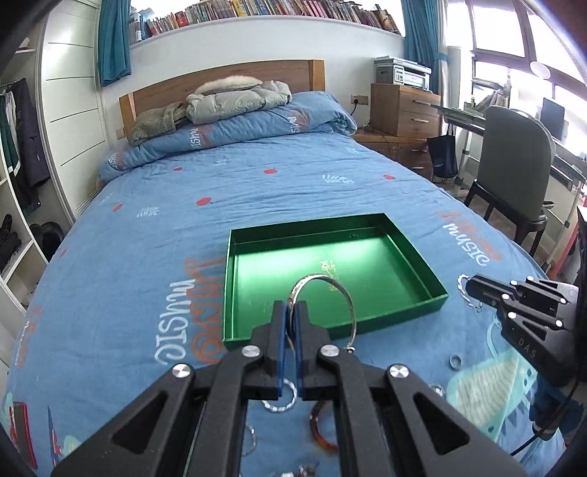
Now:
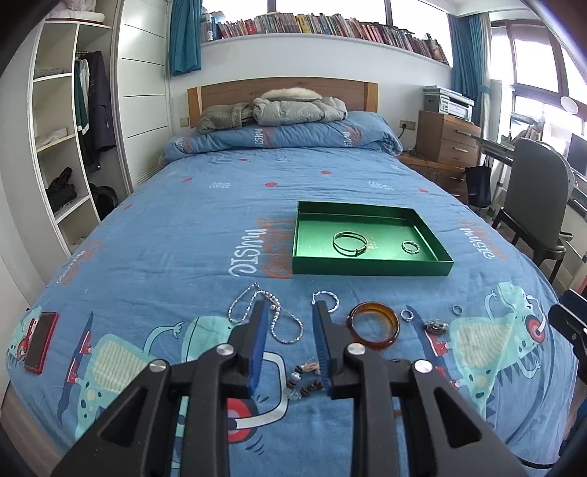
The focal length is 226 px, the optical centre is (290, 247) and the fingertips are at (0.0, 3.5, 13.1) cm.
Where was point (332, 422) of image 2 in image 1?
out of view
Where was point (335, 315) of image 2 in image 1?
[294, 411]
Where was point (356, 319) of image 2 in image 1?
[321, 416]
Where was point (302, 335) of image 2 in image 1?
[257, 443]
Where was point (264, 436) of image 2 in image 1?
out of view
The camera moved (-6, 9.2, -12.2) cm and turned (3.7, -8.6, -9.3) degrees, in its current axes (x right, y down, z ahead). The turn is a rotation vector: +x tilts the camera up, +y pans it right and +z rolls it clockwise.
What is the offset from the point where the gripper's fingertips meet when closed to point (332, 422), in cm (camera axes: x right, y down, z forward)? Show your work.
Same point in image 1: out of view, so can't triangulate
Estimated depth ~ 18.7 cm
Right of the camera ~ 4.6 cm
Down from the camera ~ 19.0 cm
Offset = (right, down, depth) - fingertips = (4.6, 19.0, 18.7) - (0.0, 3.5, 13.1) = (4.6, 15.5, 5.6) cm
Is that point where the fingertips would close? no
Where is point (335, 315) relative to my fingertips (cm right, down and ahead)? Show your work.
Same point in image 1: (294, 411)
Lens distortion: too large to triangulate
Estimated depth ~ 30.4 cm
Right of the camera ~ 6.3 cm
Down from the camera ~ 9.5 cm
Offset = (right, down, depth) - fingertips = (6.3, 9.5, 30.4) - (0.0, 3.5, 13.1) = (6.3, 6.0, 17.3) cm
Is that point where the fingertips would close? no
